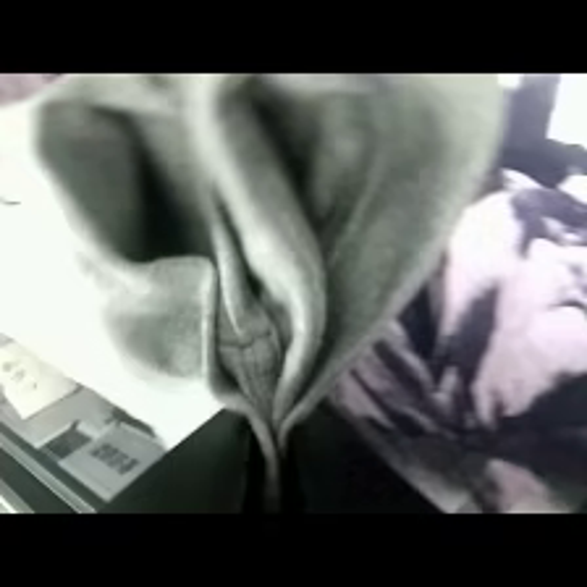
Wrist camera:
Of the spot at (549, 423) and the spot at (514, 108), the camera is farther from the spot at (549, 423).
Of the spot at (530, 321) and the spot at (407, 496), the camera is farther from the spot at (530, 321).
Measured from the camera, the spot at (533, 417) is 0.18 m away.
